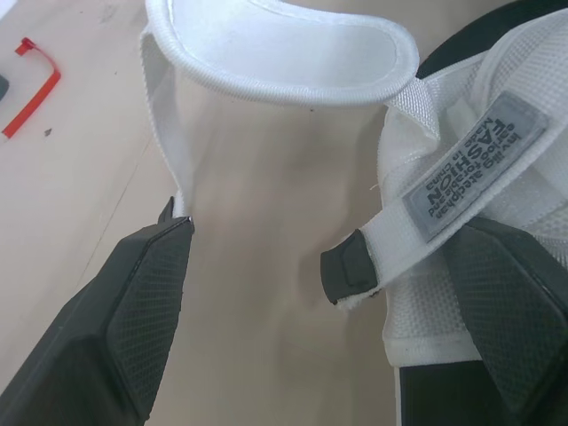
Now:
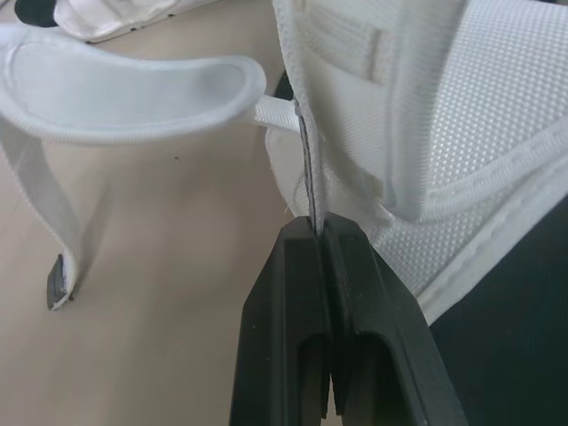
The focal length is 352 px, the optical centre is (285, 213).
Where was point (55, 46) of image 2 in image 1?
out of view
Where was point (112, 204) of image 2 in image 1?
[228, 157]
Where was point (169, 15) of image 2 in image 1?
out of view
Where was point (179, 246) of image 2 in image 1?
[304, 205]
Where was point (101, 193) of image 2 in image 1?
[217, 145]
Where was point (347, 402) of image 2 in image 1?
on the gripper
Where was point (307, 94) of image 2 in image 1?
moved
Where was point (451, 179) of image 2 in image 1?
out of view
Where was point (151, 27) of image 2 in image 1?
out of view
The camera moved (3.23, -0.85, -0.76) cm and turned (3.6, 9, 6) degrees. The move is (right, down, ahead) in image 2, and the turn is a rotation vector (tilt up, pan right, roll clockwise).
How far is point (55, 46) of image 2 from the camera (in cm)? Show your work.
In image 1: out of view, so can't triangulate
Depth ≈ 10.9 cm
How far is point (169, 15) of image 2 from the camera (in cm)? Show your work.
In image 1: out of view, so can't triangulate
Depth ≈ 28.0 cm
